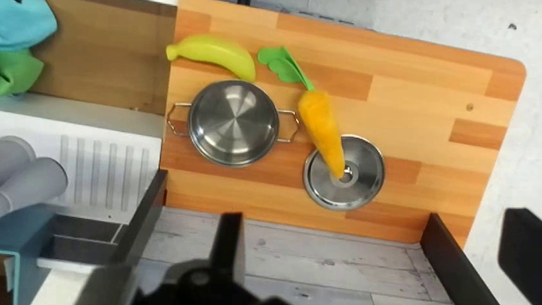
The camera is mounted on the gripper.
Prompt: Work out how far the pot at (234, 123) is from the camera's viewpoint.
Response: Around 556 mm

Prompt: Find the distance between the round silver lid at (362, 169) and the camera.
Response: Around 580 mm

Prompt: Is the orange toy carrot at (322, 126) more remote from the camera than the point at (535, 87)?
Response: No

Prompt: At what distance from the camera does the yellow toy banana at (216, 54) appear?
Response: Around 519 mm

Prompt: Any idea how far the orange toy carrot at (322, 126) is from the yellow toy banana at (216, 54)?
Response: Around 138 mm

Prompt: What distance separates the point at (52, 143) from the camera?
Response: Around 567 mm

Prompt: The point at (146, 70) is how far from the camera?
Response: Around 656 mm

Prompt: the depth at the point at (512, 180)?
Response: Around 1230 mm

